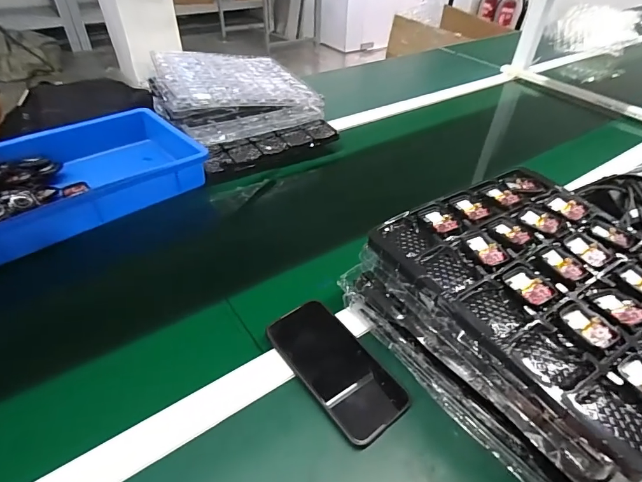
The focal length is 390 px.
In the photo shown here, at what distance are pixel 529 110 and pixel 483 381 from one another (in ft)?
3.632

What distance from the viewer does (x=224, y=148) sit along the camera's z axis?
0.725 metres

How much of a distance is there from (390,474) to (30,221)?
1.755 ft

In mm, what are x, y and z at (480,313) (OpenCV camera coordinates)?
(141, 64, 344)

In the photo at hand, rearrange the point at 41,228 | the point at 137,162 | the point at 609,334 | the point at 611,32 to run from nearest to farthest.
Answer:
1. the point at 609,334
2. the point at 41,228
3. the point at 137,162
4. the point at 611,32

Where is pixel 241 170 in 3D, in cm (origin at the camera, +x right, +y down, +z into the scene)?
(-14.5, -12.8, 72.1)

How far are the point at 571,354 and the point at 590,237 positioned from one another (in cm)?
16.2

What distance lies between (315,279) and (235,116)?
406 millimetres

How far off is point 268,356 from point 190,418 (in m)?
0.096

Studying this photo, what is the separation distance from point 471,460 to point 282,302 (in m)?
0.295

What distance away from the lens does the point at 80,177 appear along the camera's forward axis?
0.664 metres

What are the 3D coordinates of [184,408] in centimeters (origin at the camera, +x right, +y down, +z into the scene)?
(-13.2, 16.2, 37.9)

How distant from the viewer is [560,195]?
18.36 inches

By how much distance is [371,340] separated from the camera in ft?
1.471

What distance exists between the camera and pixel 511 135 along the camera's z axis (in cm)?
126.9

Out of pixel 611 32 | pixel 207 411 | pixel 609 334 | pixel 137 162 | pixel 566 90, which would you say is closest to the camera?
pixel 609 334

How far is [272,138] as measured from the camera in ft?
2.496

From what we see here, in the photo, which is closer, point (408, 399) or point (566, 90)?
point (408, 399)

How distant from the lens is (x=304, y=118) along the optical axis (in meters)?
0.789

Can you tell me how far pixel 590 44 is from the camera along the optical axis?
1.446 metres

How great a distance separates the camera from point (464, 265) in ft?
1.271

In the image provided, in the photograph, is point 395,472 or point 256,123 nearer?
point 395,472

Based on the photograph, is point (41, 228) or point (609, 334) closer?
point (609, 334)
